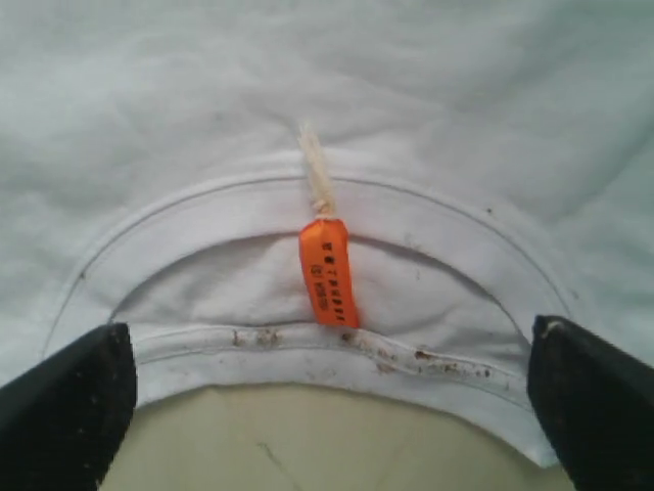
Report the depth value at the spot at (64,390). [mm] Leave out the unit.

92

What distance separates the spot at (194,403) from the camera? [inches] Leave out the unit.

7.6

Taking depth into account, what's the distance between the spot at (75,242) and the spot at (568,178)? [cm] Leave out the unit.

16.8

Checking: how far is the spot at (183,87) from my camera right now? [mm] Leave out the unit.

162

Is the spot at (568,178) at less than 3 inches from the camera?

No

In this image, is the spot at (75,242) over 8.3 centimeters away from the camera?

Yes

